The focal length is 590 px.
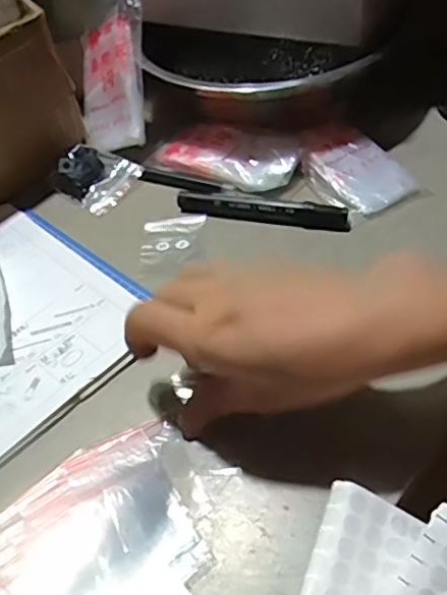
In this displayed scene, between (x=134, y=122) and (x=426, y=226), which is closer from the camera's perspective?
(x=426, y=226)

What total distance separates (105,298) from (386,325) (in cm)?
21.7

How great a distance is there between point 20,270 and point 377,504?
0.313m

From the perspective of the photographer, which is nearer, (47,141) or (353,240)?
(353,240)

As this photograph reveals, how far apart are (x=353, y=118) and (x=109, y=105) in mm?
219

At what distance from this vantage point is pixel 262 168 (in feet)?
1.578

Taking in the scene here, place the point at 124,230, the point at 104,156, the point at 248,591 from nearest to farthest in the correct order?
the point at 248,591 < the point at 124,230 < the point at 104,156

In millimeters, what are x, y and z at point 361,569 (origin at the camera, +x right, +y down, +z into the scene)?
(64, 125, 263)

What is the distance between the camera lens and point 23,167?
52.7cm

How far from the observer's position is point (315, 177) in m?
0.479

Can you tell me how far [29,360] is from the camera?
1.274 feet

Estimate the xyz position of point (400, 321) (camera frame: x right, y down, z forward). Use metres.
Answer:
(0.083, 0.011, 0.272)

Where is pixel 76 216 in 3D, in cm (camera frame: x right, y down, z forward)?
(-12.2, -6.8, 49.7)

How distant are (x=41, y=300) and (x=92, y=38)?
0.273 meters

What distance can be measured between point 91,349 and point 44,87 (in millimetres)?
254

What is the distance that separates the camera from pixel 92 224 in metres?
0.486

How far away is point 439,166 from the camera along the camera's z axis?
0.465 metres

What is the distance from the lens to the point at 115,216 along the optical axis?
48.9cm

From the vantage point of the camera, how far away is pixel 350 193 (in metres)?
0.458

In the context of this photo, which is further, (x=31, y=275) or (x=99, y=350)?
(x=31, y=275)

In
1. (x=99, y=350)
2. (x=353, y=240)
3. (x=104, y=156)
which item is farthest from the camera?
(x=104, y=156)

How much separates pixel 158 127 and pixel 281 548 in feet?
1.383

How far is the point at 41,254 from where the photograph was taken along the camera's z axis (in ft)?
1.518
